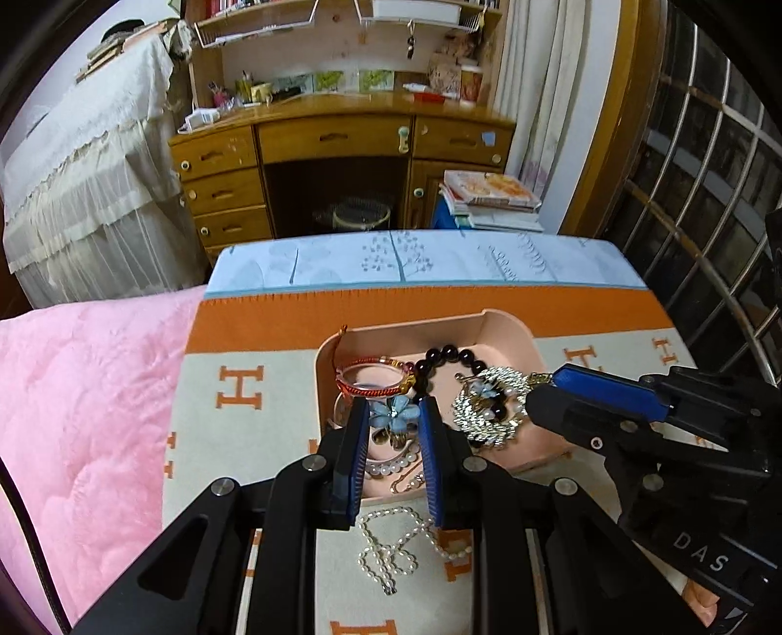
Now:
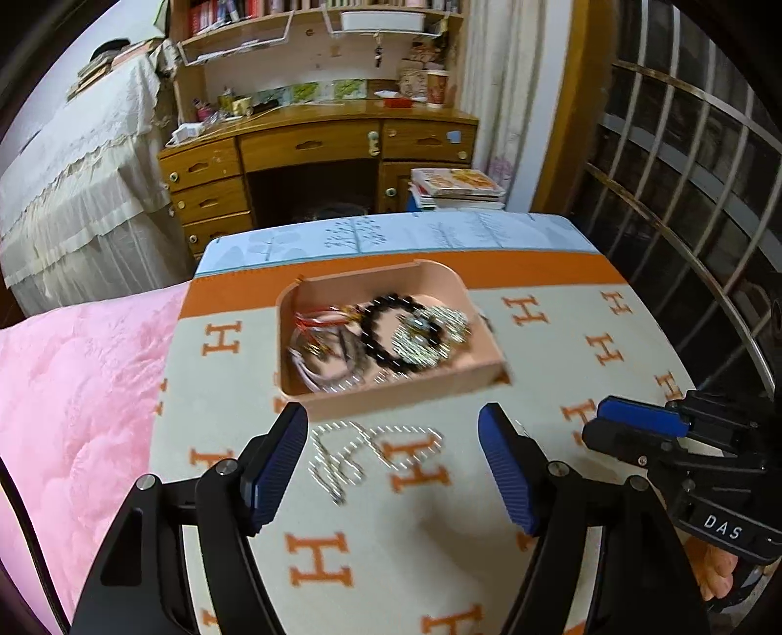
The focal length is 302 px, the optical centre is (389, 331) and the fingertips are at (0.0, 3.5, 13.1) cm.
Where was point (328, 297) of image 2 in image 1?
[374, 347]
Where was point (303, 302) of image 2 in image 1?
[344, 352]
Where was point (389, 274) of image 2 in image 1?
[449, 324]
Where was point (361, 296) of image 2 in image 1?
[412, 346]
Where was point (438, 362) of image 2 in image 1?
[505, 440]
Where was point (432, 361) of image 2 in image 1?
[499, 439]
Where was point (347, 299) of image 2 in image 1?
[396, 350]
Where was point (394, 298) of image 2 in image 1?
[451, 351]
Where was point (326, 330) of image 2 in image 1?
[376, 397]
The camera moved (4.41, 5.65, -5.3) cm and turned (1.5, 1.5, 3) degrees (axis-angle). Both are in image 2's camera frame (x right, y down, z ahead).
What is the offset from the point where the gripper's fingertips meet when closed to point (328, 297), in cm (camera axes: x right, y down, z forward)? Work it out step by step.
In image 1: (374, 347)
Lens distortion: small
Corrected for the turn = (374, 347) rotated by (-1.5, -1.5, -3) degrees = (367, 356)
Disparity in y = 356 - 297 = 59 px
Pixels from centre = 356 - 331 = 25 px
Depth = (focal length * move down - pixels from centre * move ahead) / disparity = (302 * 5.65 - 25 * (-5.3)) / 59 = (1706.3 - (-132.5)) / 59 = 1838.8 / 59 = 31.2 cm
Right of the camera = (x - centre x) * depth / focal length = (328 - 389) * 31.2 / 302 = -6.3 cm
Down from the camera = (y - centre y) * depth / focal length = (297 - 331) * 31.2 / 302 = -3.5 cm
From the fingertips = (right, down, depth) - fingertips = (-6.3, -3.5, 31.2) - (0.0, 3.5, 13.1) = (-6.3, -7.0, 18.1) cm
Is that point where the fingertips would close? no
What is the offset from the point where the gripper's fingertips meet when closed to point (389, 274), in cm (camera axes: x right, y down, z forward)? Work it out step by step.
In image 1: (449, 324)
Lens distortion: small
Corrected for the turn = (449, 324) rotated by (-1.5, -1.5, -3) degrees = (441, 329)
Disparity in y = 329 - 274 = 55 px
Pixels from centre = 329 - 331 = -2 px
Depth = (focal length * move down - pixels from centre * move ahead) / disparity = (302 * 5.65 - (-2) * (-5.3)) / 55 = (1706.3 - 10.6) / 55 = 1695.7 / 55 = 30.8 cm
Right of the camera = (x - centre x) * depth / focal length = (389 - 389) * 30.8 / 302 = 0.0 cm
Down from the camera = (y - centre y) * depth / focal length = (274 - 331) * 30.8 / 302 = -5.8 cm
From the fingertips = (right, down, depth) - fingertips = (0.0, -5.8, 30.8) - (0.0, 3.5, 13.1) = (0.0, -9.3, 17.7) cm
Is that point where the fingertips would close? no
